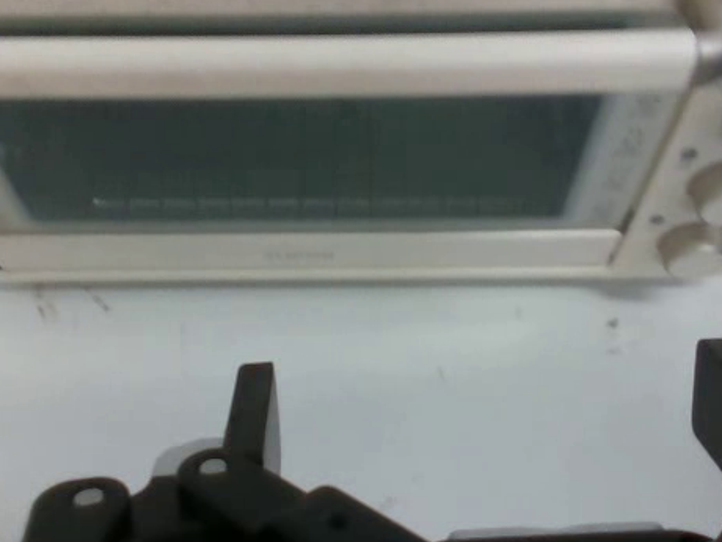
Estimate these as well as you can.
distance from camera to the point at (614, 14) - 405 millimetres.
distance from camera to the point at (369, 415) - 603 millimetres.
distance from camera to the point at (554, 468) - 590 millimetres.
distance from camera to the point at (476, 175) - 530 millimetres.
distance from camera to the point at (29, 406) - 606 millimetres.
distance from camera to the point at (465, 363) - 617 millimetres.
